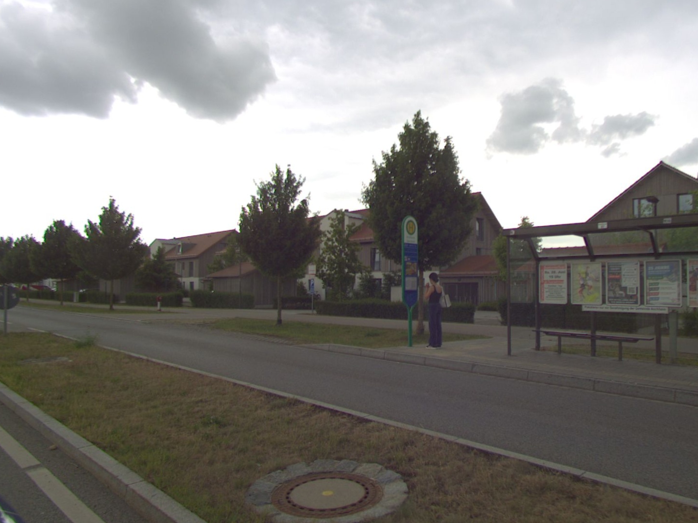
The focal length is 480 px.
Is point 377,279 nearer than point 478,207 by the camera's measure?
No

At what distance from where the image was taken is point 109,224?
33869 millimetres

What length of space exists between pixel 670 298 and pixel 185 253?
242ft

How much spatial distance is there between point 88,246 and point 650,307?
108ft

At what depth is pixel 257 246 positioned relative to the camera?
62.3 feet

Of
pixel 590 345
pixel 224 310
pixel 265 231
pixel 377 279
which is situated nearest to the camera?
pixel 590 345

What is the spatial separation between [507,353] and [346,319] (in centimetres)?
1361

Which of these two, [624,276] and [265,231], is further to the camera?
[265,231]

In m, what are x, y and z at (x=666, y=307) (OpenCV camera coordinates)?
(6.00, 0.85, 8.70)

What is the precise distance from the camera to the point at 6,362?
8.26 meters

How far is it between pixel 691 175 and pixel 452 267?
25.2 meters

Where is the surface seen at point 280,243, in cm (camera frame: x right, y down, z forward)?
(-265, -69, 1931)

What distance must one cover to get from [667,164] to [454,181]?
25627mm

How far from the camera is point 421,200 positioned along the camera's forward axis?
13323 millimetres

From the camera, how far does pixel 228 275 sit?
3714cm

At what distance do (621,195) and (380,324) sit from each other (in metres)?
23.4

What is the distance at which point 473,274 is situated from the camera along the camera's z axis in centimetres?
3765

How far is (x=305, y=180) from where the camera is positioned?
2061 centimetres

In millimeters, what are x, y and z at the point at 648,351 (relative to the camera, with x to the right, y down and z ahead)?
(7023, 2037, 10814)

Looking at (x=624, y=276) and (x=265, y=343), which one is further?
(x=265, y=343)

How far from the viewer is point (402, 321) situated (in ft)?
68.6

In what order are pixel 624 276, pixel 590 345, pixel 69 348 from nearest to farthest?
pixel 624 276 → pixel 69 348 → pixel 590 345

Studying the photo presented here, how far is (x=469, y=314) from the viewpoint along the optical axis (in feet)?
65.7
